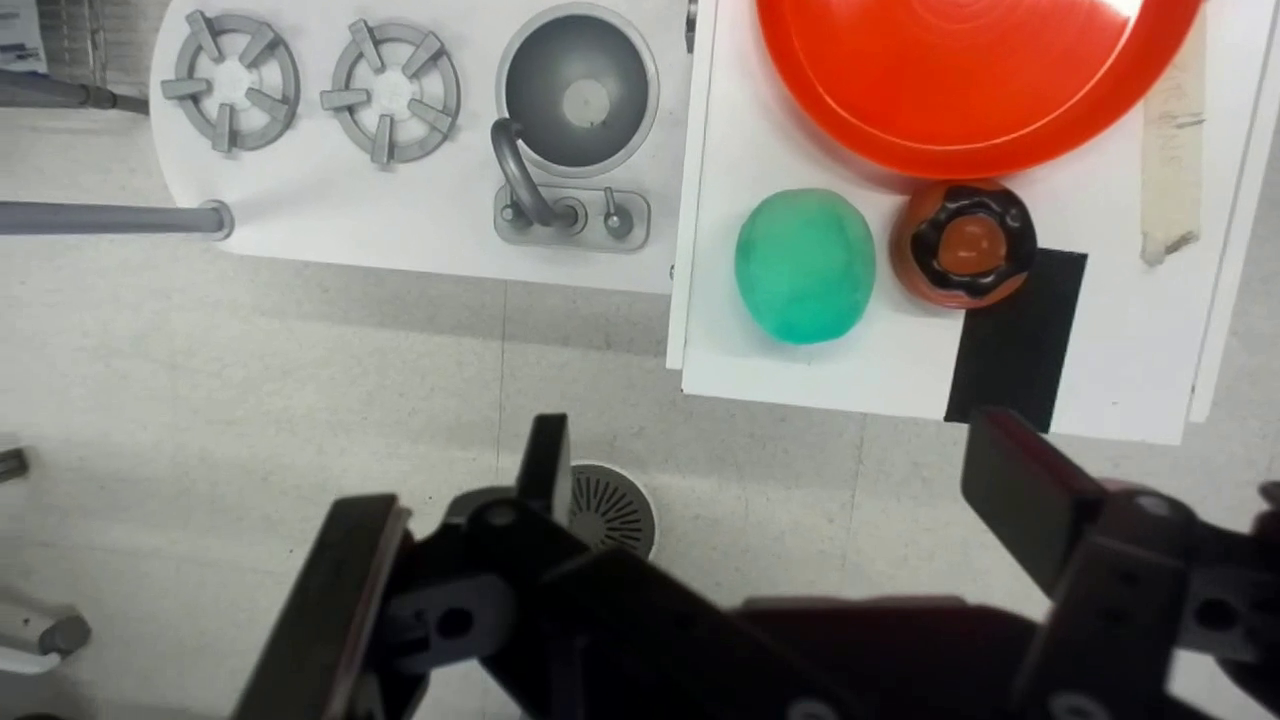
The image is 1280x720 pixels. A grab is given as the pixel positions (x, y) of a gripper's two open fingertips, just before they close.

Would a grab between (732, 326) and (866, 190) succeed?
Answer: Yes

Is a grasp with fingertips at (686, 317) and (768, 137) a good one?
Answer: No

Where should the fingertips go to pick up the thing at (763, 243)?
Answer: [[757, 350], [846, 172]]

